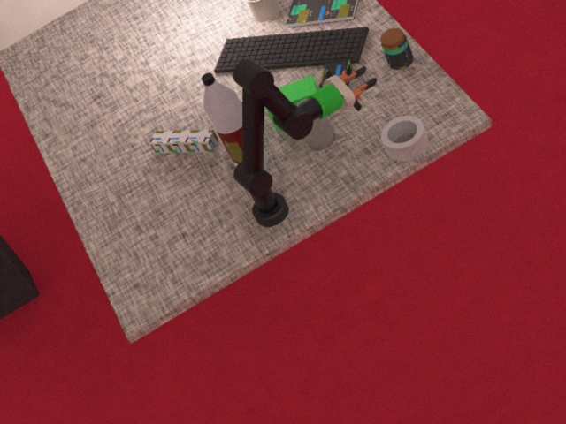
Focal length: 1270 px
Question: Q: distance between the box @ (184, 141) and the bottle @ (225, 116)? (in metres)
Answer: 0.29

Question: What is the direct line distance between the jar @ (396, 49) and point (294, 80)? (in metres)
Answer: 0.32

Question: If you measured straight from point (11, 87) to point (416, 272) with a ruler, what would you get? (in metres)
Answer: 1.35

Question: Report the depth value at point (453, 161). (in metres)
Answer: 3.92

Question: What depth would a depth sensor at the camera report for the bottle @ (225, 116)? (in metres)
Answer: 3.10

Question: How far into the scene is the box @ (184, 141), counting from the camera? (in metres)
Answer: 3.36

